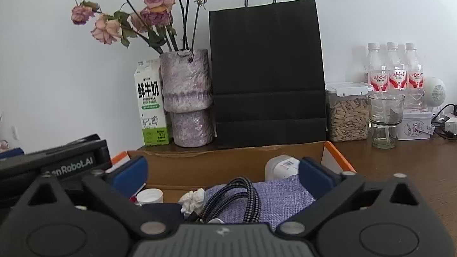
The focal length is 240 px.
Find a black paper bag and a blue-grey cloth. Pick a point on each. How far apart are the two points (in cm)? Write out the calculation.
Black paper bag: pixel (266, 56), depth ≈ 51.1 cm
Blue-grey cloth: pixel (284, 197), depth ≈ 21.0 cm
Offset across the image ≈ 19.5 cm
Depth offset = 51.1 - 21.0 = 30.1 cm
Distance = sqrt(offset across the image^2 + depth offset^2) = sqrt(19.5^2 + 30.1^2) = 35.9 cm
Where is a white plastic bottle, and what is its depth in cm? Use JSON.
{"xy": [376, 71], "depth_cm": 49.8}
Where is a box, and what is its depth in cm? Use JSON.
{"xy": [413, 118], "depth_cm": 41.1}
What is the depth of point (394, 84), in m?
0.484
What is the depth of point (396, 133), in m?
0.409
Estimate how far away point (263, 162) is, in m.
0.341
